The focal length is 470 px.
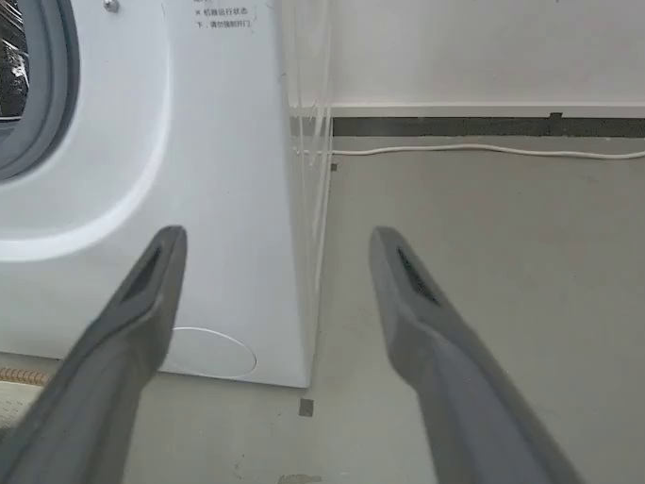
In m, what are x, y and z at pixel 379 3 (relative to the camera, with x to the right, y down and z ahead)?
(0.090, -0.381, 0.728)

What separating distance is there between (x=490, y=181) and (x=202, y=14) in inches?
26.45

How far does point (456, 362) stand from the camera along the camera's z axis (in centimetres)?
8.0

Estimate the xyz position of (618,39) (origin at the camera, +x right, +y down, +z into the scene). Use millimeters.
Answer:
(454, -314, 741)

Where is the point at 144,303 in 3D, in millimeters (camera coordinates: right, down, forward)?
(-33, 11, 83)

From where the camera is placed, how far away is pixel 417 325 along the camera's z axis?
0.087 meters

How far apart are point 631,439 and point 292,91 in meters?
0.529

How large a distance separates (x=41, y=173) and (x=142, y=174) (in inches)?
3.76

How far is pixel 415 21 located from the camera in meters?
0.745

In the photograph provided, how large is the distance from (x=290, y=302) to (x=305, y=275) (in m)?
0.028

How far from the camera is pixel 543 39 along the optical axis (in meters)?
0.750

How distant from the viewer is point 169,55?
24.7 centimetres

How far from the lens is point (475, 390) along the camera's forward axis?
0.247ft

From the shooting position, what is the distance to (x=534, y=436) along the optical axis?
0.227 ft

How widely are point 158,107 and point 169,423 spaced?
16.11 inches

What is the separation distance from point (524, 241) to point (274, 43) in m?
0.589

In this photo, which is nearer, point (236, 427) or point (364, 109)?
point (236, 427)

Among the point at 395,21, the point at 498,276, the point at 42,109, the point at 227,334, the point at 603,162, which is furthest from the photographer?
the point at 603,162

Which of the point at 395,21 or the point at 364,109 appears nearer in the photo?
the point at 395,21

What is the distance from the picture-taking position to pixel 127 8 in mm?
247

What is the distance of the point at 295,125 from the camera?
0.307 meters

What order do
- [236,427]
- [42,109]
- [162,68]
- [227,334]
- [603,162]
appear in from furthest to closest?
[603,162] → [236,427] → [227,334] → [42,109] → [162,68]

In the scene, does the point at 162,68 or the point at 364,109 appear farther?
the point at 364,109
